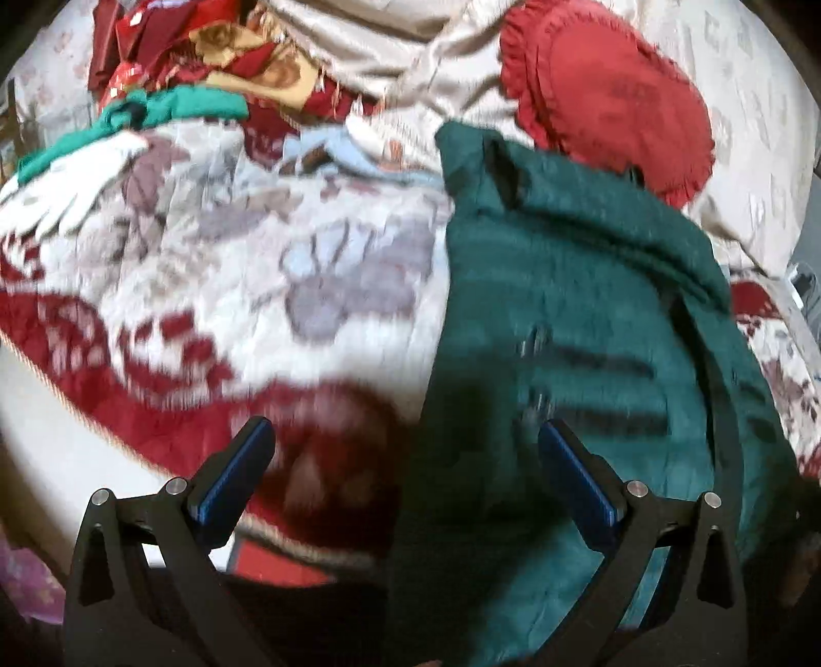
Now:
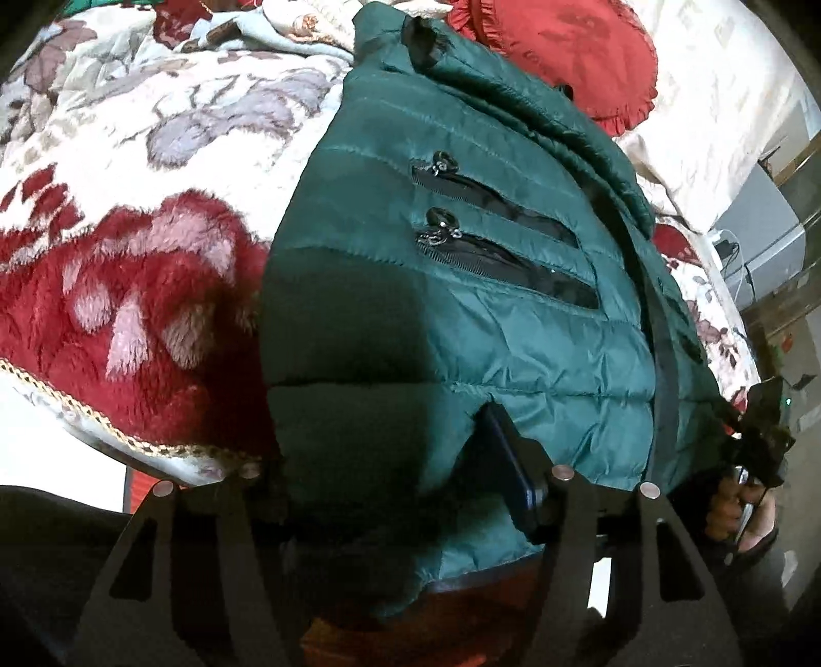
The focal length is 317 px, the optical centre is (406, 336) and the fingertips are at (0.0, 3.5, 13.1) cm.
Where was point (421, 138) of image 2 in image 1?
[522, 311]
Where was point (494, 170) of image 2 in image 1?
[581, 321]
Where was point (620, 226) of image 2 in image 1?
[692, 332]
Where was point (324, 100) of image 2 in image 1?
[433, 254]
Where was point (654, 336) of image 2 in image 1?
[716, 442]
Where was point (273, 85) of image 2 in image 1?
[387, 251]
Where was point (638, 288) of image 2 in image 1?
[705, 397]
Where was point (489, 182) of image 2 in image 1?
[577, 337]
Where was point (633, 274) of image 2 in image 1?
[702, 383]
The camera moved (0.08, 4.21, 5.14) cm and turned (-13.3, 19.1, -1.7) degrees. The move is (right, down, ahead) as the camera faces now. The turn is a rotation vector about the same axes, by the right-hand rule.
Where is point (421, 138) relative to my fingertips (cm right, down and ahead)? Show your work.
Match in image 1: (522, 311)
Lens distortion: too large to triangulate
Depth: about 13.9 cm
Right of the camera: about 0.8 cm
Down from the camera: about -10.1 cm
Offset = (right, down, depth) - fingertips = (0.8, -10.1, 13.9) - (0.0, 3.5, 13.1) = (0.8, -13.6, 0.8) cm
Between the fingers? no
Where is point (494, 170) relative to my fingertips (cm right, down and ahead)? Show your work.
Match in image 1: (581, 321)
Lens distortion: too large to triangulate
Depth: about 15.9 cm
Right of the camera: about 5.0 cm
Down from the camera: about -9.5 cm
Offset = (right, down, depth) - fingertips = (5.0, -9.5, 15.9) - (0.0, 3.5, 13.1) = (5.0, -13.0, 2.8) cm
Between the fingers? no
